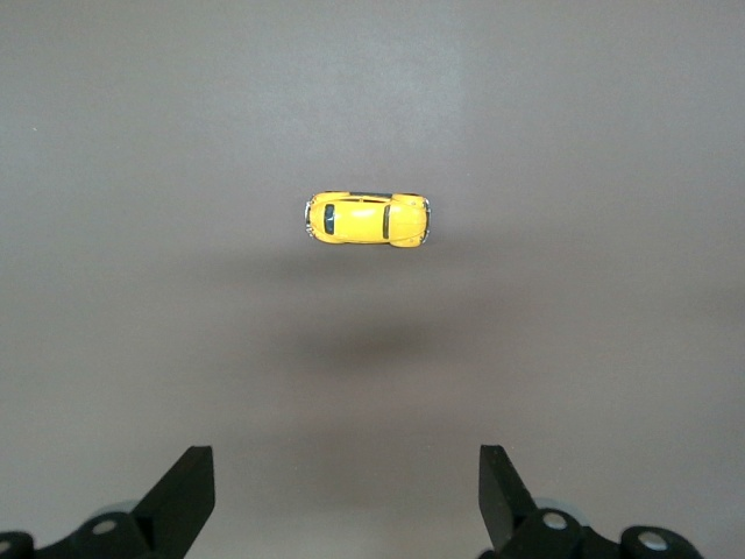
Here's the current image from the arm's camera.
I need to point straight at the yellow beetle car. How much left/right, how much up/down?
1 millimeter right, 99 millimeters up
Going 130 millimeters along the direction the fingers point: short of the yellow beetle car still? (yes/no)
Yes
